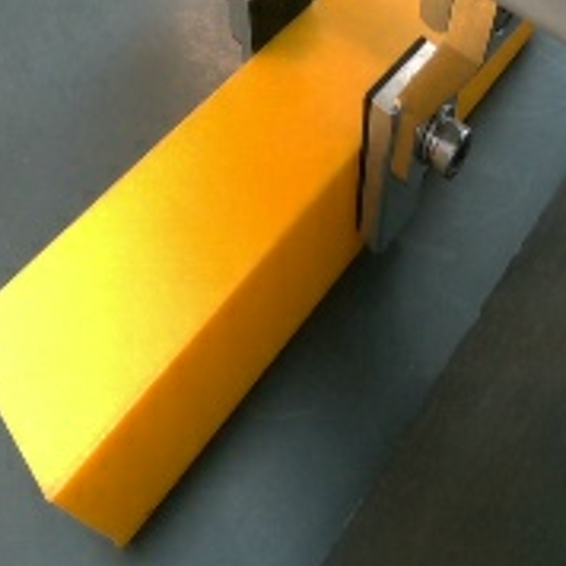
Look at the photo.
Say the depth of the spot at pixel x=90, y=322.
10.0 cm.

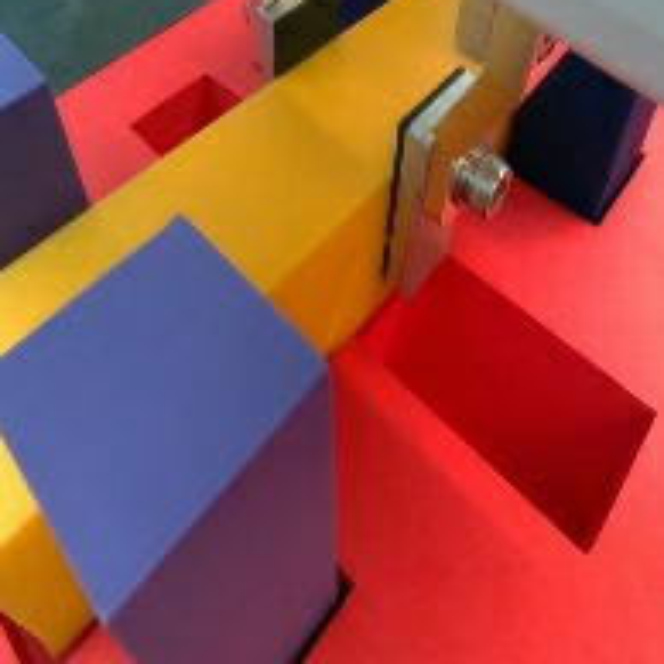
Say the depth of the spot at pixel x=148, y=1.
30.0 cm.

